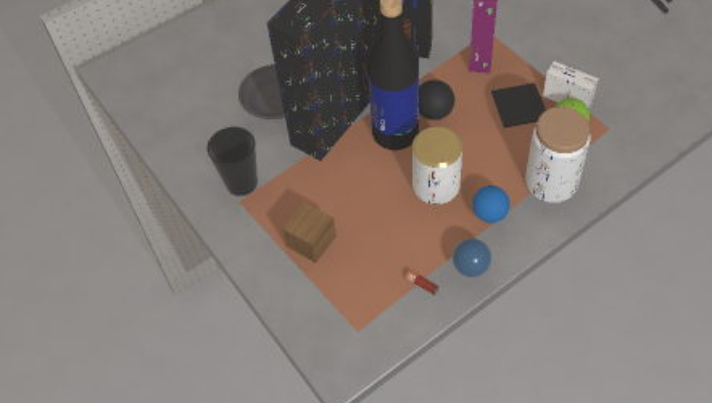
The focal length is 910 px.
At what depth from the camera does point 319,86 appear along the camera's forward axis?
4.355 feet

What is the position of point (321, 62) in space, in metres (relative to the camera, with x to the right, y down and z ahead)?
(-0.049, -0.199, 1.295)

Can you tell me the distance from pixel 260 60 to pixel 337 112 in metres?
0.232

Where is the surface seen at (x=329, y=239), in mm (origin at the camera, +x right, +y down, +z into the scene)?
(-38, 55, 1365)

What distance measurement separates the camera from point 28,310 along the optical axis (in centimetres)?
234.5

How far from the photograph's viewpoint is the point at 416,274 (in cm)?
132.6

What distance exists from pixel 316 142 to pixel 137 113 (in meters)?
0.322

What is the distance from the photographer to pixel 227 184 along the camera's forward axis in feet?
4.613

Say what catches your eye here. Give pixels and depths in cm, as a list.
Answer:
- ball (490, 203): 133.7 cm
- box (569, 84): 144.5 cm
- cup (234, 150): 141.8 cm
- block (310, 232): 132.9 cm

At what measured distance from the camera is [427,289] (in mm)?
1317

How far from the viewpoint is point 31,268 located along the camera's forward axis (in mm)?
2407

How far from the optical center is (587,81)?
4.703ft

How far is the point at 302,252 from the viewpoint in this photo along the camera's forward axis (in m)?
1.361
